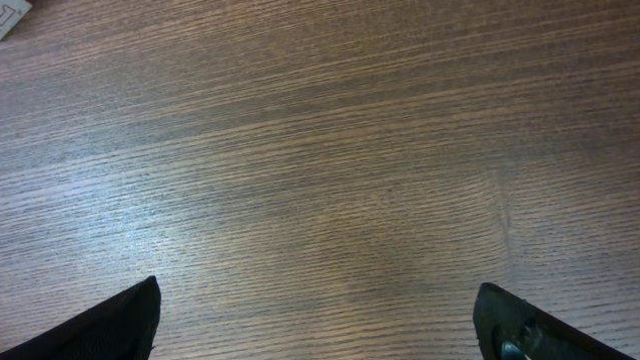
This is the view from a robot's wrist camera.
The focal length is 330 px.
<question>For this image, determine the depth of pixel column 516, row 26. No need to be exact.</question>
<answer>167 millimetres</answer>
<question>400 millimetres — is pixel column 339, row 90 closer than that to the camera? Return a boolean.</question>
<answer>true</answer>
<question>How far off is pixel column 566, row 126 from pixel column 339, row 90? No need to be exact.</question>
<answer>115 millimetres</answer>
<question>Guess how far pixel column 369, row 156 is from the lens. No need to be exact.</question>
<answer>169 millimetres</answer>
